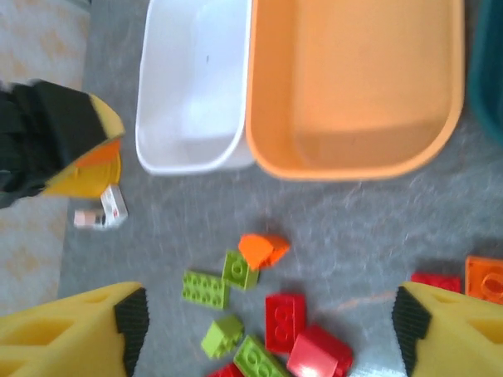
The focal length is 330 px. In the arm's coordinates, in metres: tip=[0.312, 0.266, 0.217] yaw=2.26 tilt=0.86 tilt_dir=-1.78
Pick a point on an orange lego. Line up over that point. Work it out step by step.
Orange lego: pixel (262, 248)
Spot straight below the gripper: (418, 256)
Error right in the image ≈ -0.127 m
Error up in the image ≈ 0.005 m
Image right, in the arm's axes = (cos(yaw), sin(yaw)) = (cos(2.26), sin(2.26)) = (-0.636, 0.772)
Image up, in the arm's axes = (-sin(yaw), cos(yaw)) = (-0.772, -0.636)
Move = error right * image right + error up * image up = -0.127 * (-0.636, 0.772) + 0.005 * (-0.772, -0.636) = (0.077, -0.101) m
Goal = tip + move = (0.312, 0.266) + (0.077, -0.101) = (0.389, 0.165) m
Length of the move = sqrt(0.077^2 + (-0.101)^2) = 0.127 m
Lined up already (within 0.02 m)? 0.127 >= 0.02, so no
